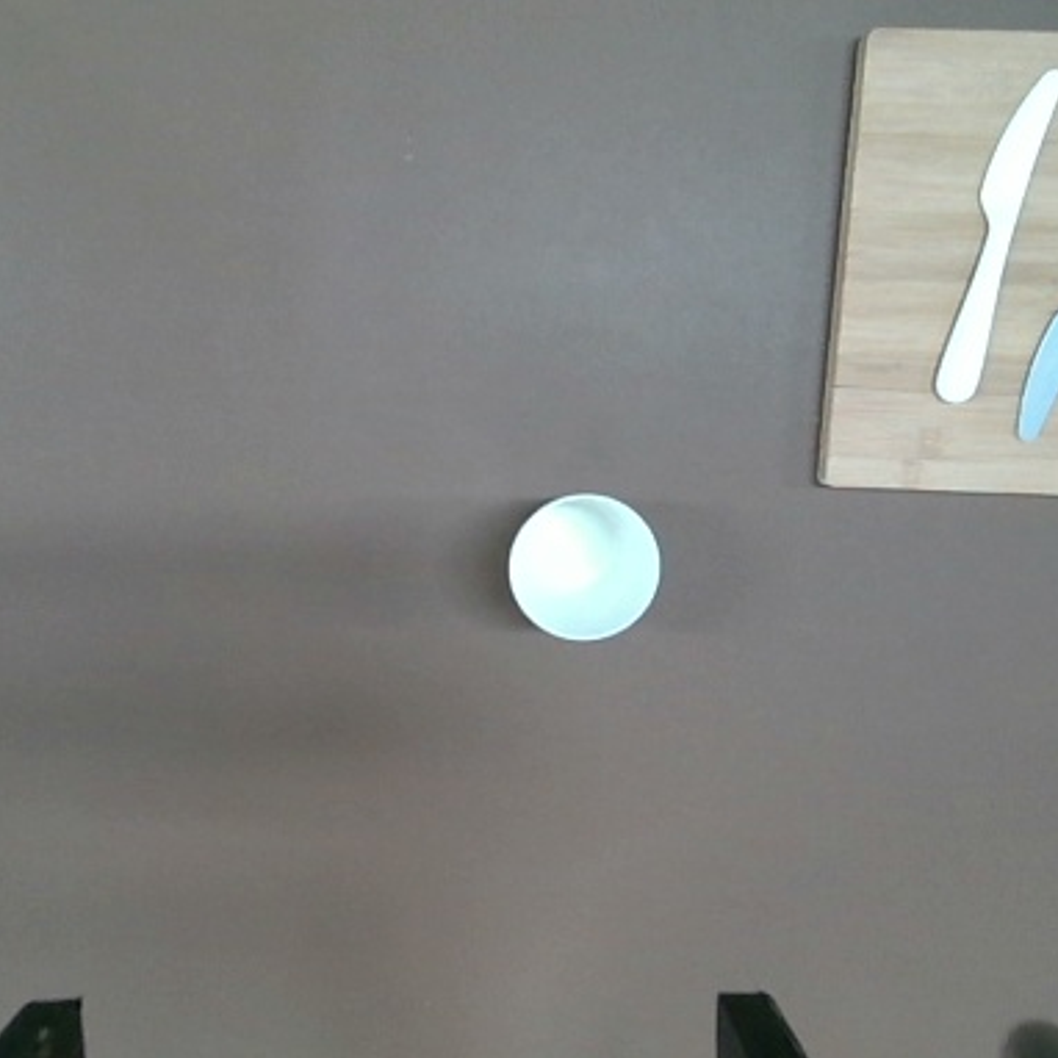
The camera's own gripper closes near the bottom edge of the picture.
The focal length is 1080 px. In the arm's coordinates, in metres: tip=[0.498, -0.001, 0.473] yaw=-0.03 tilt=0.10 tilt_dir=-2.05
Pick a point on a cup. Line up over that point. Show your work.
Cup: pixel (585, 560)
Spot straight below the gripper: (481, 554)
Offset right in the image ≈ 0.058 m
Offset up in the image ≈ 0.003 m
Image right, in the arm's axes = (cos(yaw), sin(yaw)) = (cos(-0.03), sin(-0.03)) = (1.000, -0.030)
Image up, in the arm's axes = (-sin(yaw), cos(yaw)) = (0.030, 1.000)
Move = offset right · image right + offset up · image up = 0.058 · (1.000, -0.030) + 0.003 · (0.030, 1.000) = (0.058, 0.001) m
Goal = tip + move = (0.498, -0.001) + (0.058, 0.001) = (0.556, 0.000) m
Length of the move = √(0.058² + 0.001²) = 0.058 m
Lined up before moving (within 0.02 m)? 0.058 ≥ 0.02, so no
